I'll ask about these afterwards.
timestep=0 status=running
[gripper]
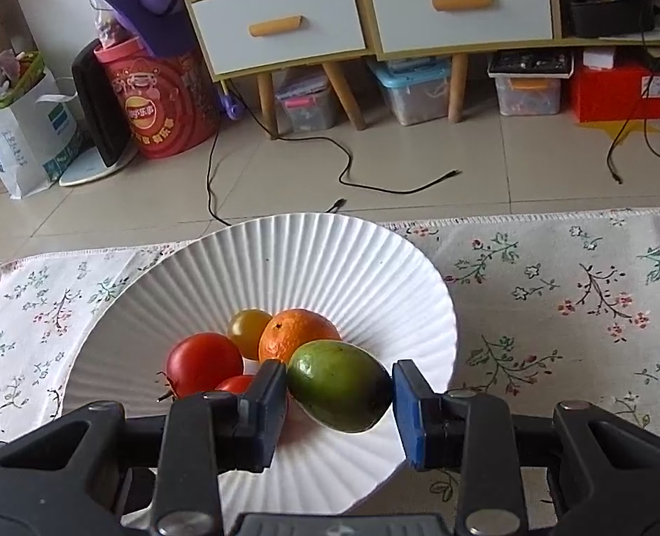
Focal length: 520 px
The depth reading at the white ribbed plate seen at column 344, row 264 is 29.1 cm.
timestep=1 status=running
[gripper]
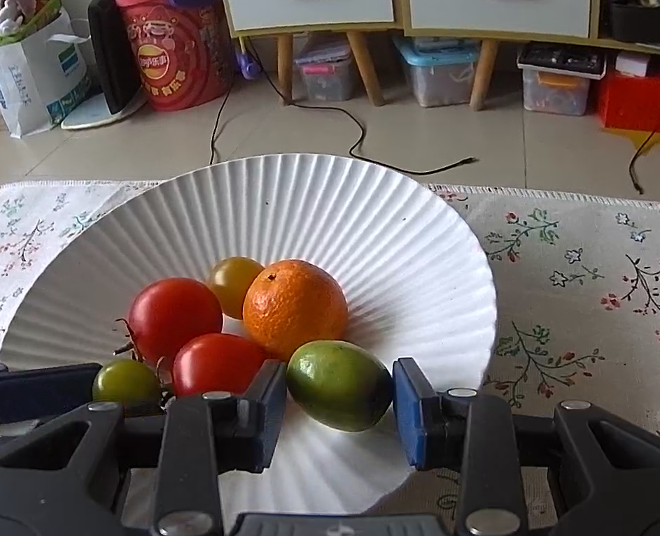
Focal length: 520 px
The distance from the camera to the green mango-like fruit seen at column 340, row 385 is 13.8 cm.
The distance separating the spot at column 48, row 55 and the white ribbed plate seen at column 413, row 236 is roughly 144.5 cm.
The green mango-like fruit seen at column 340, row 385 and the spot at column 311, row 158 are 15.5 cm apart.
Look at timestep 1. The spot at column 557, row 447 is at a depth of 8.5 cm.
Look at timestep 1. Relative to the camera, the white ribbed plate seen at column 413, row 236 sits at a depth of 22.0 cm.
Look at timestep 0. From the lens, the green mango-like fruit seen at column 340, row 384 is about 13.6 cm away.
